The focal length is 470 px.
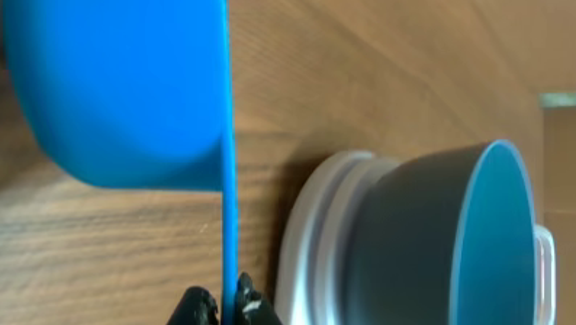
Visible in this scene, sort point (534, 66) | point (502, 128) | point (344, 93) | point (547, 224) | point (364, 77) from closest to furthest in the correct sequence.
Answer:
1. point (344, 93)
2. point (364, 77)
3. point (502, 128)
4. point (534, 66)
5. point (547, 224)

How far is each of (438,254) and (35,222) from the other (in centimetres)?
16.7

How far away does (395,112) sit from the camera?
42.0cm

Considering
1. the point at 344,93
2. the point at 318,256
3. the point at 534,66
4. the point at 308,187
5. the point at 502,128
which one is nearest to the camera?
the point at 318,256

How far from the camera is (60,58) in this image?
0.279ft

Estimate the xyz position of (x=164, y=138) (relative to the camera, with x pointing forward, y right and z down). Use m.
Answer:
(0.092, -0.025, -0.005)

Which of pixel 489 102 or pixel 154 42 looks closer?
pixel 154 42

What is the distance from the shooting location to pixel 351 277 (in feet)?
0.818

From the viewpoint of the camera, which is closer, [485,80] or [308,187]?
[308,187]

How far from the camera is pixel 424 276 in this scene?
21.7cm

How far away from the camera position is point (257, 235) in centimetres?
26.4

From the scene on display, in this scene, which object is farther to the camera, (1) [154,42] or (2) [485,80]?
(2) [485,80]

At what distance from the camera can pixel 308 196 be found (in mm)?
276

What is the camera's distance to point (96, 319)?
0.181 m

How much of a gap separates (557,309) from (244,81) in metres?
0.912

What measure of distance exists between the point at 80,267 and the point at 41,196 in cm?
3.2

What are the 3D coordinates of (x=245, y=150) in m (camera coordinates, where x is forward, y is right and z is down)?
(0.257, -0.024, -0.007)

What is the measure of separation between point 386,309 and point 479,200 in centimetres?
13.8

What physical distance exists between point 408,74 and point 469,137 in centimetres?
19.0

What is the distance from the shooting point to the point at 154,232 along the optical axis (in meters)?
0.205

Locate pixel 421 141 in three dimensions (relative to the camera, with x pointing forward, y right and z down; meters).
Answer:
(0.466, 0.125, -0.020)

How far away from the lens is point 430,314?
8.32 inches

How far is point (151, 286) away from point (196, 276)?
2.7 centimetres
